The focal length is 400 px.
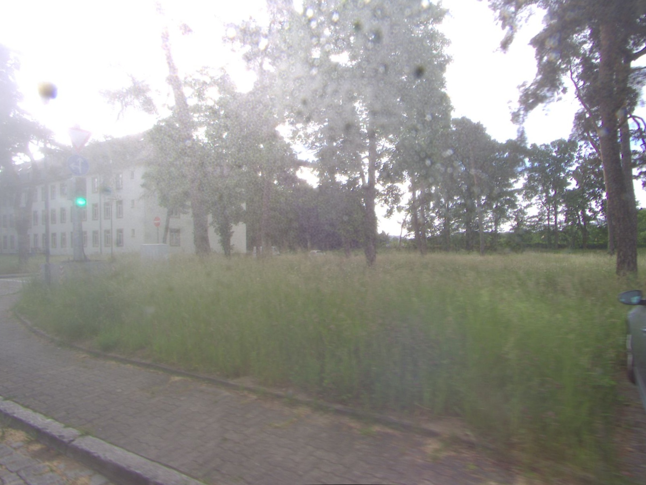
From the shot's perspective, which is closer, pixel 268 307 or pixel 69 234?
pixel 268 307

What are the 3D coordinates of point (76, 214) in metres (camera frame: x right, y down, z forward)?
(-35.26, -3.79, 59.62)

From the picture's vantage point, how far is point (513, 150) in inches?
296

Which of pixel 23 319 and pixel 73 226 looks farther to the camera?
pixel 73 226

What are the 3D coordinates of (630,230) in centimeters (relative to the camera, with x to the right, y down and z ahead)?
(805, -30, 989)

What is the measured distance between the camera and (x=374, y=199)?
2041 centimetres

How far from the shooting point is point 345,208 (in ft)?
69.4

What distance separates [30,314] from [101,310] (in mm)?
3102

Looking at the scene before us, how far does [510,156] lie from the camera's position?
7.41m

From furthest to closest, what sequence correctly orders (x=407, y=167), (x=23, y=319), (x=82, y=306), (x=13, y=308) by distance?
(x=407, y=167) → (x=13, y=308) → (x=23, y=319) → (x=82, y=306)

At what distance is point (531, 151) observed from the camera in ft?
24.4

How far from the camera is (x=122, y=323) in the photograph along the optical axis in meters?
6.44

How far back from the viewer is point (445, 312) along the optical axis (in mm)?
4426

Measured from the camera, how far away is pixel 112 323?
634 cm

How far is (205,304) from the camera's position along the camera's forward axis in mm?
5417

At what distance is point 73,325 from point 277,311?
11.3ft

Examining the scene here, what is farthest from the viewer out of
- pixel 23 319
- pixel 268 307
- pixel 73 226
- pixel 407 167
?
pixel 73 226

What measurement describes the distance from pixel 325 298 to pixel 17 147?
29.9m

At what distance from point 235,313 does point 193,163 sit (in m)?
13.9

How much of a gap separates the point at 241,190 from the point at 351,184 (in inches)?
401

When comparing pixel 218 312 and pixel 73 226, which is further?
pixel 73 226

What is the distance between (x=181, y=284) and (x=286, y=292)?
91.7 inches

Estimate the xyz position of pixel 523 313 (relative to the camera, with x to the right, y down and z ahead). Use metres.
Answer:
(2.23, 0.76, 4.25)
